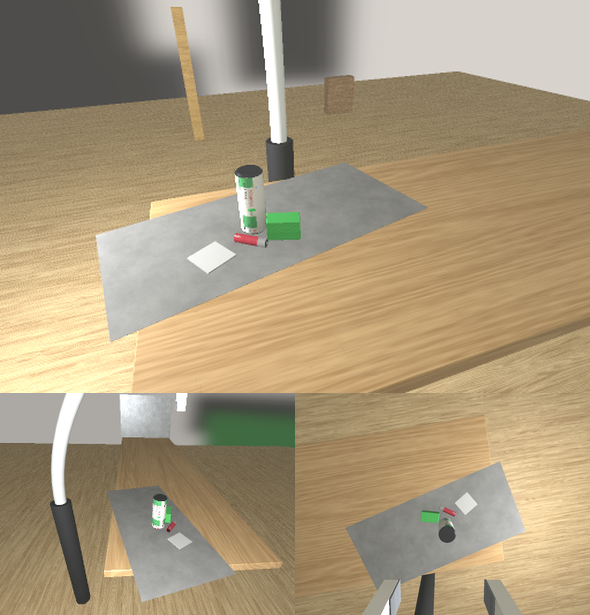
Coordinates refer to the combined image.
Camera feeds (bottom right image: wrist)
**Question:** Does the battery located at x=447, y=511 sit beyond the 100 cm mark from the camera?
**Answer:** no

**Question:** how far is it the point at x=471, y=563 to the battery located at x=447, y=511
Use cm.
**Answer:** about 23.9 cm

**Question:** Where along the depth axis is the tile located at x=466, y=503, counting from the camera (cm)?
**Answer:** about 54.8 cm

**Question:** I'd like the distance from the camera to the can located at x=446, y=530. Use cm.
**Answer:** about 42.2 cm

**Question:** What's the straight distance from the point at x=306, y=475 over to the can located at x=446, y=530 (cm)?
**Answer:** about 56.0 cm

